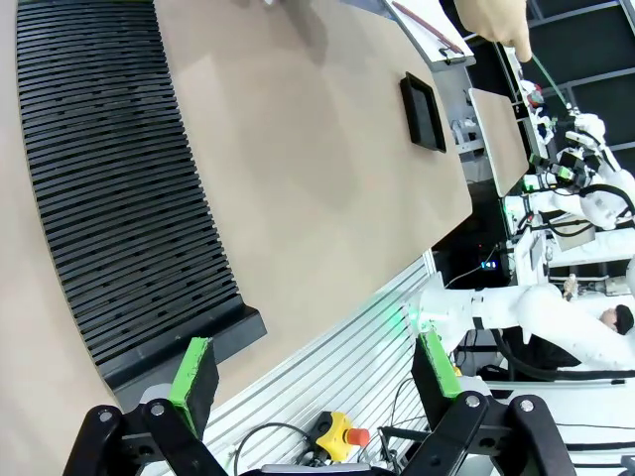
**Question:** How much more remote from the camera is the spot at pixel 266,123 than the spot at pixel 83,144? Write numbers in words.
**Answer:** twenty centimetres

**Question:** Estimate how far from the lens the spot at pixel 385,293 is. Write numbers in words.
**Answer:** eighty-nine centimetres

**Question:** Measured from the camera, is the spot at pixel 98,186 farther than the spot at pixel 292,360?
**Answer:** nope

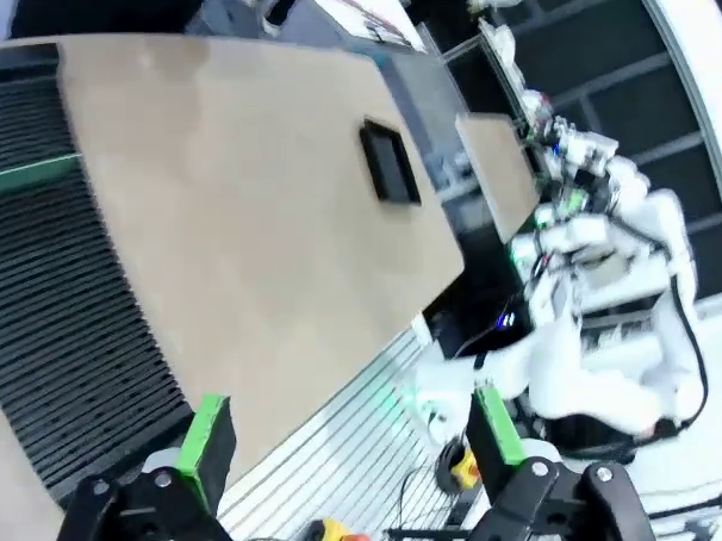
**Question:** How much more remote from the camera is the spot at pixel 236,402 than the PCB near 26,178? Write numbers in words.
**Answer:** sixteen centimetres

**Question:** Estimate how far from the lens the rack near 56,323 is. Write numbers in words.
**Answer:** thirty-three centimetres

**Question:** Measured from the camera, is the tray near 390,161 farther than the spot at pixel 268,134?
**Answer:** yep

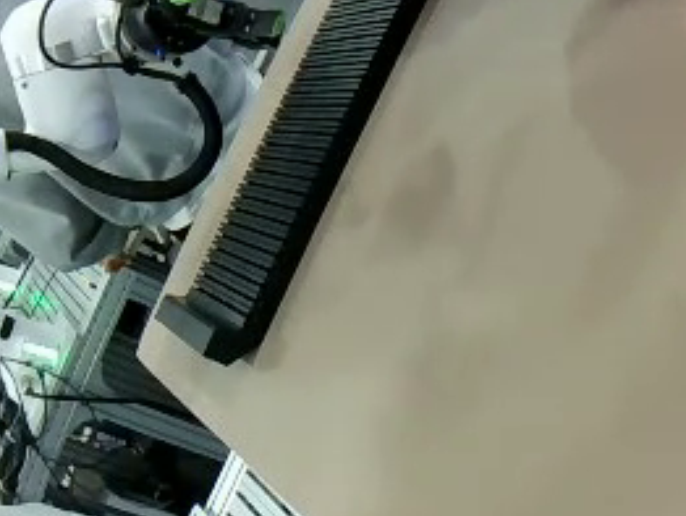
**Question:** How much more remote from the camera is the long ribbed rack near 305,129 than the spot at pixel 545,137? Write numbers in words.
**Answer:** thirty centimetres

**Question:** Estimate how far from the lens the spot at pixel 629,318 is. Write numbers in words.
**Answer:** fifty-one centimetres

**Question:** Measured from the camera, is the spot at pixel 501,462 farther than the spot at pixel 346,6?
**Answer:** nope

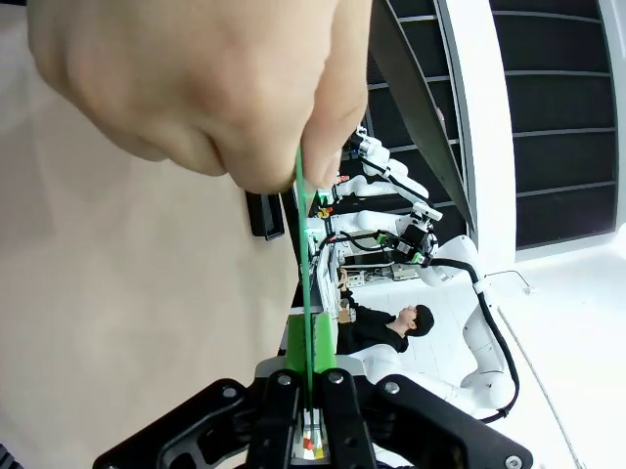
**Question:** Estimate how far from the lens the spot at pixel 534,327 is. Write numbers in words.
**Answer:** three hundred twenty-six centimetres

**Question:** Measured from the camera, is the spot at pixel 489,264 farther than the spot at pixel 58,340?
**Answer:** yep

